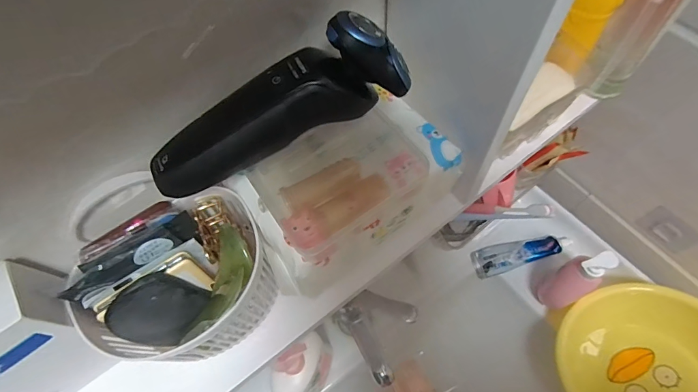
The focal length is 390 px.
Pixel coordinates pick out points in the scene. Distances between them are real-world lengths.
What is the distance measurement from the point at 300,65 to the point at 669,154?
0.54 meters

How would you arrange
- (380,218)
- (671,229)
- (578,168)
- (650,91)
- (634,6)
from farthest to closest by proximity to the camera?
(578,168) → (671,229) → (650,91) → (634,6) → (380,218)

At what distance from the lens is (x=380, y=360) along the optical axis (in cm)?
50.3

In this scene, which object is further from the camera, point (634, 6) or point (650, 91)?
point (650, 91)

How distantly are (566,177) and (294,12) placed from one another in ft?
1.97

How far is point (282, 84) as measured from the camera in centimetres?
20.7

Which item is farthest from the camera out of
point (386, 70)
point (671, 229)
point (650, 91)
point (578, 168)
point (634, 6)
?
point (578, 168)

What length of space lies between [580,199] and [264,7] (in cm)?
63.9

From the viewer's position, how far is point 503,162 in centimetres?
36.3

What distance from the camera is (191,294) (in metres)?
0.26

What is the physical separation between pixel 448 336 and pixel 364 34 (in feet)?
2.05

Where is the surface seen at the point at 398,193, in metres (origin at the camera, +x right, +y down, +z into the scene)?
(0.034, -0.002, 0.268)

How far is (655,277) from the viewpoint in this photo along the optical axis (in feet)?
2.05

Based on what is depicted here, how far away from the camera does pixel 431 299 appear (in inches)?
28.16

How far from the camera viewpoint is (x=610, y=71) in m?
0.37

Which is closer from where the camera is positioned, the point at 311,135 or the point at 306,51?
the point at 306,51

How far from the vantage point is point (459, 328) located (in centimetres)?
69.5

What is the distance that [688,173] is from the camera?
19.63 inches

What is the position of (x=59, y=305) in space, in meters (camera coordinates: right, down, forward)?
(-0.173, 0.065, 0.231)

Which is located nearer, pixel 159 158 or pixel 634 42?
pixel 159 158

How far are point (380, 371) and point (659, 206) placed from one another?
460 mm

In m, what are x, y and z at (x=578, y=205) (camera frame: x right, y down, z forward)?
(0.400, 0.017, 0.677)

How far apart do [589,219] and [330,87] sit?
639mm
